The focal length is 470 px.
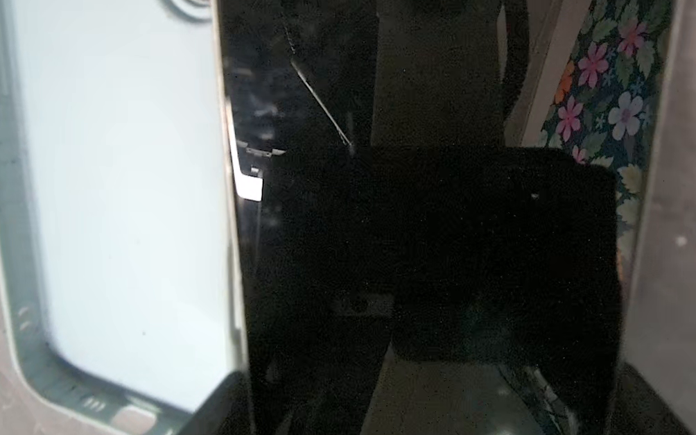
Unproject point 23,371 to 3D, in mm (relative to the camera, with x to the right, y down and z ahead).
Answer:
(-97, 41, 172)

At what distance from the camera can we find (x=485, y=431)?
3.41 inches

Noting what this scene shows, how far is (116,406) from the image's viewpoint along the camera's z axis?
16.6 cm

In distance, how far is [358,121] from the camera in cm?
7.7

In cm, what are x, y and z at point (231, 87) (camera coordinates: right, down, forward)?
(-1.9, -2.1, 8.0)

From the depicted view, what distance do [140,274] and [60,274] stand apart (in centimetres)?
3.0

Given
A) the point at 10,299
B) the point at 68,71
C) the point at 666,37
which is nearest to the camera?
the point at 666,37

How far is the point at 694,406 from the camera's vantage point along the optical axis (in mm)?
91

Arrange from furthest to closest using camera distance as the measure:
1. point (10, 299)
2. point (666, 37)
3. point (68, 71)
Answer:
point (10, 299)
point (68, 71)
point (666, 37)

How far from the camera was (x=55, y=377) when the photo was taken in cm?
17.1

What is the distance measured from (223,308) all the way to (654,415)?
10.0cm

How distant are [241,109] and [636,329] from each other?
3.34 inches

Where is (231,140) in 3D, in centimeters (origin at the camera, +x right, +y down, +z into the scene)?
(-1.9, -1.3, 8.3)

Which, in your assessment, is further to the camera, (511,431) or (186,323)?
(186,323)

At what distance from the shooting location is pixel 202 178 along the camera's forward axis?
0.12 m

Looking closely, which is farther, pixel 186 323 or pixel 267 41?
pixel 186 323

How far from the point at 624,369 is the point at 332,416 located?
0.05 metres

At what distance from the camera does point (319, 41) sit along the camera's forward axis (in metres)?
0.07

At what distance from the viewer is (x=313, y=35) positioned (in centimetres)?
7.5

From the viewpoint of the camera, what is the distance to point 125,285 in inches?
5.71

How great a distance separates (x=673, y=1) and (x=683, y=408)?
7.6cm

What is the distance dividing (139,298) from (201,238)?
30 mm
